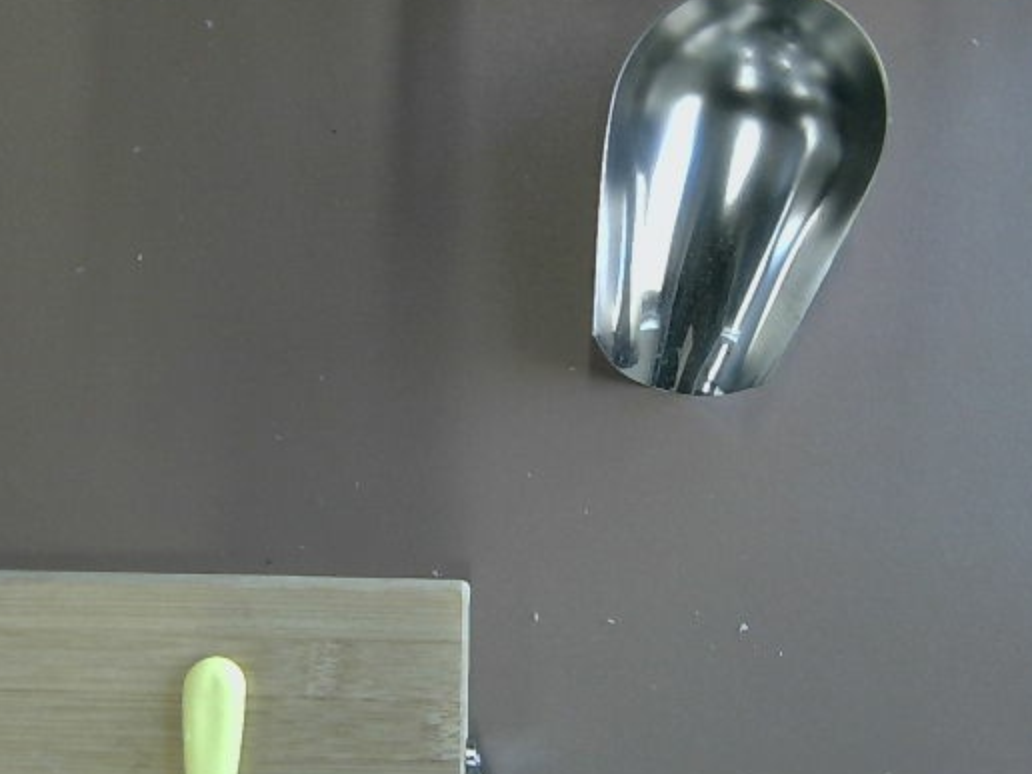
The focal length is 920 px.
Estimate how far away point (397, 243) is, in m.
0.361
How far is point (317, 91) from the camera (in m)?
0.362
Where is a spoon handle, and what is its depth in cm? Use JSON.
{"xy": [213, 685], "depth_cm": 33.6}
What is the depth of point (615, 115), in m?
0.323
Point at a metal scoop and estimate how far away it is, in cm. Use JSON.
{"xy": [747, 127], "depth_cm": 33.2}
